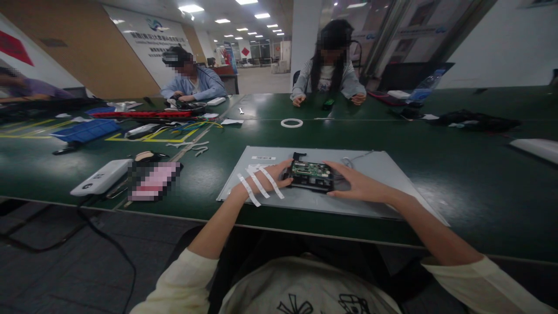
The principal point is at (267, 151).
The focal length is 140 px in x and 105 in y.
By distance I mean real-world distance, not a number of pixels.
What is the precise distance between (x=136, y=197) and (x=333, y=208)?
510 mm

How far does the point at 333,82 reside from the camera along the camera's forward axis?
3.685 ft

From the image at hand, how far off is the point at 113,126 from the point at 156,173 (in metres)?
0.684

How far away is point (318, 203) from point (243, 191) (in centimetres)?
16.8

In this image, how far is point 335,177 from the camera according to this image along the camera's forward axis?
0.355m

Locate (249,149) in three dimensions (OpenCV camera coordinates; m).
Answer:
(-0.064, -0.009, 0.480)

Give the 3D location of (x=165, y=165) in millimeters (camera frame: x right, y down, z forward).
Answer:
(-323, 57, 428)

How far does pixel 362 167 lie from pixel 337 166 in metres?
0.117

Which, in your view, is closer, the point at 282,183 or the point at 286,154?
the point at 282,183

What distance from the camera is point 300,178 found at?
1.154 feet

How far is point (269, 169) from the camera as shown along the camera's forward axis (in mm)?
319

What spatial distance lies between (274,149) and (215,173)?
64.5cm

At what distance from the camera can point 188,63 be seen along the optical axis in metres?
1.215

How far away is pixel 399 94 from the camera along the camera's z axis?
0.927 m

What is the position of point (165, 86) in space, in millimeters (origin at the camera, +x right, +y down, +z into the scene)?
(-1023, -856, 1342)

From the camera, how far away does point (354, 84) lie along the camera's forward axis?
1.017 metres

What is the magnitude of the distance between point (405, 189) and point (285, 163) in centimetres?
29.0

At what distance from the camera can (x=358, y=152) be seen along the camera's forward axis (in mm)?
431

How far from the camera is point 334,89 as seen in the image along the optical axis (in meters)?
1.145
